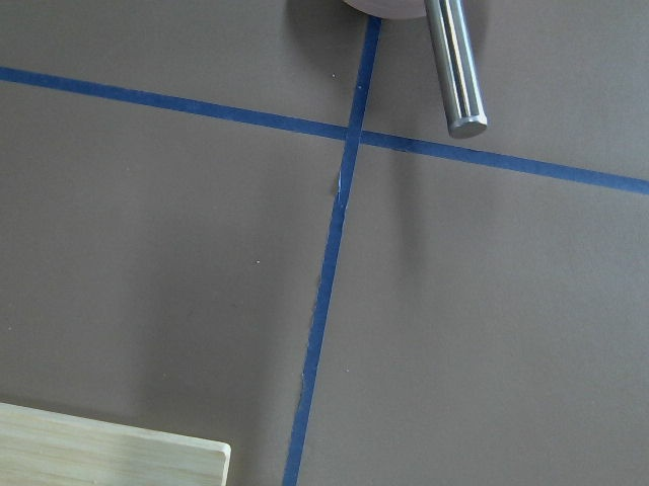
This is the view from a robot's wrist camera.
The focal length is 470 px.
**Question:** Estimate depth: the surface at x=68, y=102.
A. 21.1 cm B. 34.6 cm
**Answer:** B.

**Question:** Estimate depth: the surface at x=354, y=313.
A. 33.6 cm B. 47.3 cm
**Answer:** A.

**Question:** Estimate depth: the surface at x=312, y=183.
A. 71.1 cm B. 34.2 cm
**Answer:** B.

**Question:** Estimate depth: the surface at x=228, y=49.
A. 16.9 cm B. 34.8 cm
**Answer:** B.

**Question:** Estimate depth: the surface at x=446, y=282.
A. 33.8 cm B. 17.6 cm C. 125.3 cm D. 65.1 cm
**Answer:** A.

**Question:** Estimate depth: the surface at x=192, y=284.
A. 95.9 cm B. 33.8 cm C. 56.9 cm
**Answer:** B.

